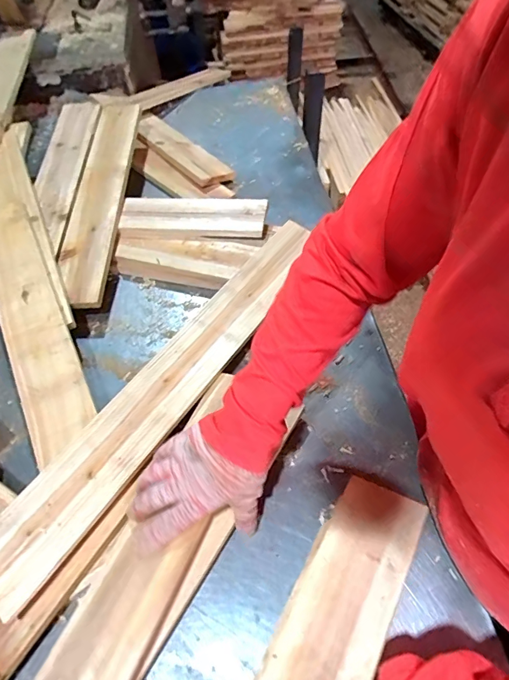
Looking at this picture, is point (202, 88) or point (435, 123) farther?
point (202, 88)

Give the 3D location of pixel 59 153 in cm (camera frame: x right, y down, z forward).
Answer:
(-36.6, -34.9, 80.6)

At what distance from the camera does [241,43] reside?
1.761 meters

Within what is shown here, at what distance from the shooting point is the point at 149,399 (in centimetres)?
51.9

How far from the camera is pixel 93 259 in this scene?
2.225 ft

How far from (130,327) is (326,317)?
37.4cm

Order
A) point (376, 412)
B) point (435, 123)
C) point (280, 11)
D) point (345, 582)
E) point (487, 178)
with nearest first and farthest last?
point (487, 178) < point (435, 123) < point (345, 582) < point (376, 412) < point (280, 11)

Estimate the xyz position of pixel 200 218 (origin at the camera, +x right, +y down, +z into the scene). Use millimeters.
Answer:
(-92, -206, 730)

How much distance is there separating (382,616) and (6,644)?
0.345m

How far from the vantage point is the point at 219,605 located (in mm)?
439

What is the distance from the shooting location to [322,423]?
548 millimetres

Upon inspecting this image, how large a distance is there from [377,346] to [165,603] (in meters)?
0.410

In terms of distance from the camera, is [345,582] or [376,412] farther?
[376,412]

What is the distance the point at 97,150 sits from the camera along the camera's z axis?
80.4 centimetres

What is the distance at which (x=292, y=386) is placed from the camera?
402mm

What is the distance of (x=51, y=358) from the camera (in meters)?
0.560

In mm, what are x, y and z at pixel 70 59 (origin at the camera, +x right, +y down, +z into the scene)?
(-438, -666, 1021)

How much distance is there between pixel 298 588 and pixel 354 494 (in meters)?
0.103

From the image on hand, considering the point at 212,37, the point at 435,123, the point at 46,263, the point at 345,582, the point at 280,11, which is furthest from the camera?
the point at 212,37

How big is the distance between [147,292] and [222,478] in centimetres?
38.4

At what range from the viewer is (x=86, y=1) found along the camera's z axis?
45.01 inches

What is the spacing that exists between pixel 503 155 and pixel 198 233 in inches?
22.20

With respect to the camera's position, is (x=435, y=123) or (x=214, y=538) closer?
(x=435, y=123)
